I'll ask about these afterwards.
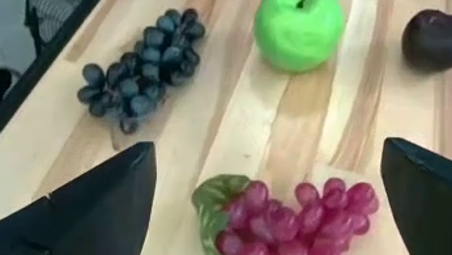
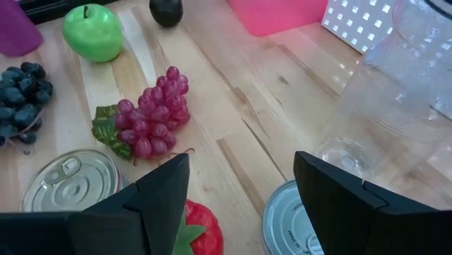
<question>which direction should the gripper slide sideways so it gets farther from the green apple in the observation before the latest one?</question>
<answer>Left.</answer>
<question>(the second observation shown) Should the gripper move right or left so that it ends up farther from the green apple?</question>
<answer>Right.</answer>
